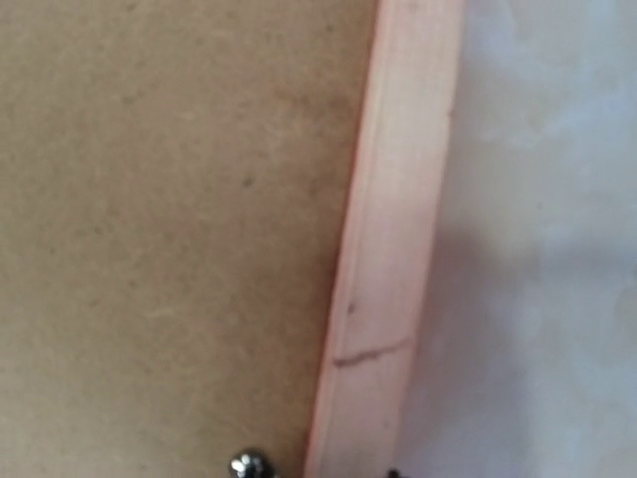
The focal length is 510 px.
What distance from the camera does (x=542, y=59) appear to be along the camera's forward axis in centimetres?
10.3

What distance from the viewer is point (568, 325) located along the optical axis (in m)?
0.10

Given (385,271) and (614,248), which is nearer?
(385,271)

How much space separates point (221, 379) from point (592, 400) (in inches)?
3.23

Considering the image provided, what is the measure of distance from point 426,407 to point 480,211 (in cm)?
4.1

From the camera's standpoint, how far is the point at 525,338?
10.0 centimetres

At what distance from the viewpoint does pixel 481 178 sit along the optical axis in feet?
0.33

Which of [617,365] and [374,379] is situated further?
[617,365]

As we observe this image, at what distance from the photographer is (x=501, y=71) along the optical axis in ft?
0.33

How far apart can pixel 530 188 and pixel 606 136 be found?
2.4 cm

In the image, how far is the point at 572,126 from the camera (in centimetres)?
10.2

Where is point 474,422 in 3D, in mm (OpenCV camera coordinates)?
(34, 39, 101)

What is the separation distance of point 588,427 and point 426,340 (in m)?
0.05

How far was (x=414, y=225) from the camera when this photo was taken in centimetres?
7.2

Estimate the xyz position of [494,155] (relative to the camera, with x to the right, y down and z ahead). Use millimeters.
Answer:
(37, -17, 100)

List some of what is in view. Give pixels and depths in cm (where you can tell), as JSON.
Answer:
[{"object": "rail", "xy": [393, 220], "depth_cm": 7.1}, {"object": "board", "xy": [170, 199]}]

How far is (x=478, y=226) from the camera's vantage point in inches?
3.92

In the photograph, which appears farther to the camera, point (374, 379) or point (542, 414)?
point (542, 414)
